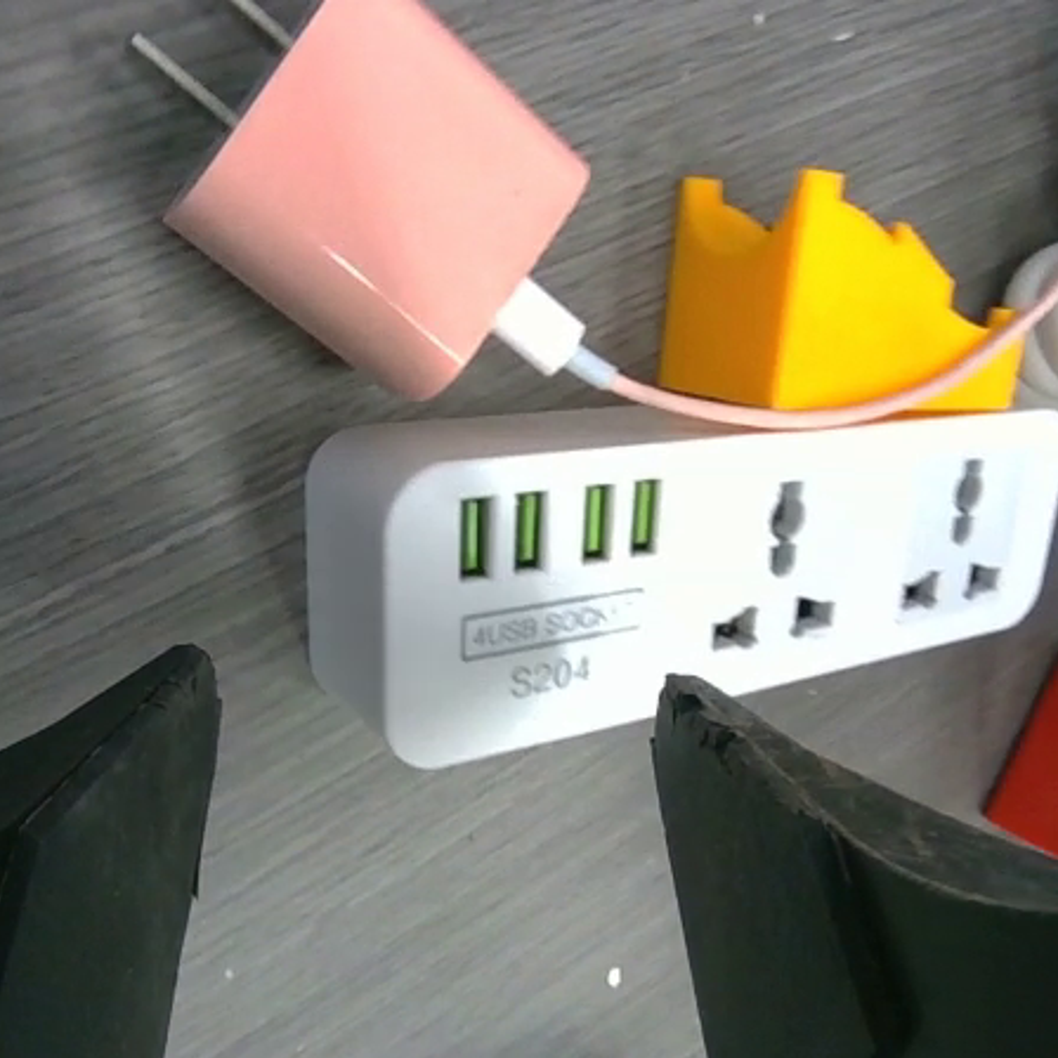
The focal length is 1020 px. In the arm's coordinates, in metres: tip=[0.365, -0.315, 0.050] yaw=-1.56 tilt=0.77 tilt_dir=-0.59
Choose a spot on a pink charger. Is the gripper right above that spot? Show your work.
Pink charger: at (383, 190)
Going straight down, the gripper lands at: (422, 684)
Offset right in the image ≈ -0.006 m
Offset up in the image ≈ 0.070 m
Image right, in the arm's axes = (cos(yaw), sin(yaw)) = (cos(-1.56), sin(-1.56)) = (0.011, -1.000)
Image up, in the arm's axes = (-sin(yaw), cos(yaw)) = (1.000, 0.011)
Move = offset right * image right + offset up * image up = -0.006 * (0.011, -1.000) + 0.070 * (1.000, 0.011) = (0.070, 0.007) m
New position = tip + move = (0.365, -0.315) + (0.070, 0.007) = (0.435, -0.308) m
Distance to move = sqrt(0.070^2 + 0.007^2) = 0.070 m
Lined up (within 0.02 m)? 0.070 >= 0.02, so no
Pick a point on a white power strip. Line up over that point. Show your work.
White power strip: at (686, 579)
Going straight down, the gripper lands at: (422, 684)
Offset right in the image ≈ 0.048 m
Offset up in the image ≈ 0.010 m
Image right, in the arm's axes = (cos(yaw), sin(yaw)) = (cos(-1.56), sin(-1.56)) = (0.011, -1.000)
Image up, in the arm's axes = (-sin(yaw), cos(yaw)) = (1.000, 0.011)
Move = offset right * image right + offset up * image up = 0.048 * (0.011, -1.000) + 0.010 * (1.000, 0.011) = (0.011, -0.048) m
New position = tip + move = (0.365, -0.315) + (0.011, -0.048) = (0.376, -0.363) m
Distance to move = sqrt(0.011^2 + (-0.048)^2) = 0.049 m
Lined up before moving (within 0.02 m)? 0.049 >= 0.02, so no
